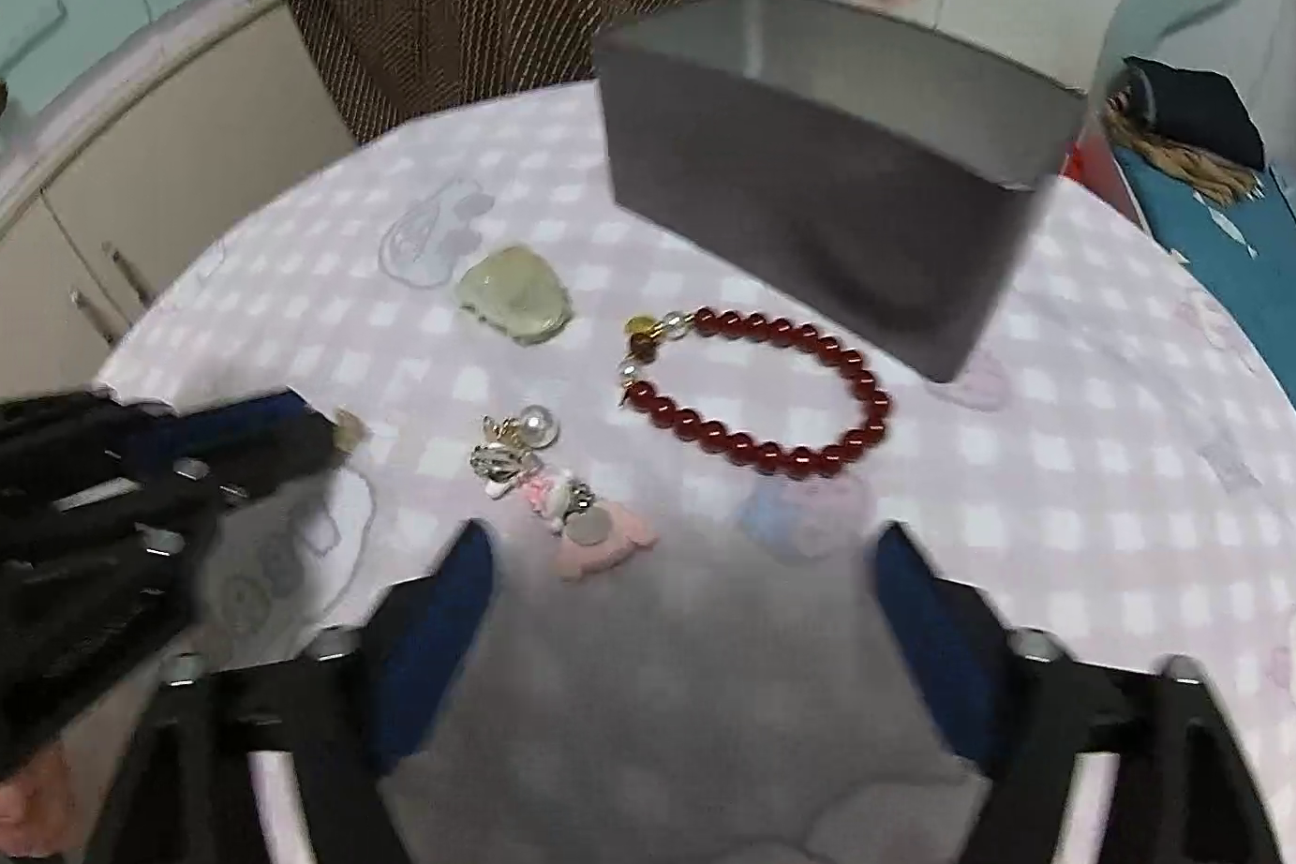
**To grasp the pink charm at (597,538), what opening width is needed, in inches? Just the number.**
0.6

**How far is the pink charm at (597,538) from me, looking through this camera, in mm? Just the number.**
131

